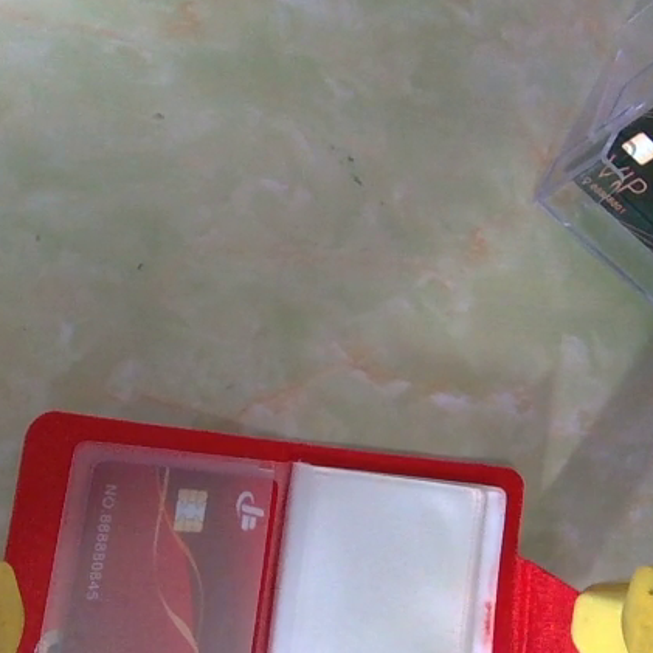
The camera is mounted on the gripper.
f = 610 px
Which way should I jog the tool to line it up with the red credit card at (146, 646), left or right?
Left for the red credit card at (146, 646).

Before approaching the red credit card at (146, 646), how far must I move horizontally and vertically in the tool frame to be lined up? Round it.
In the end effector's frame, pointing the fingers straight at the red credit card at (146, 646) calls for a shift of 4 cm left and 6 cm down.

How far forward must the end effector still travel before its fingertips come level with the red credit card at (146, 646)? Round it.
The red credit card at (146, 646) is 3 cm ahead.

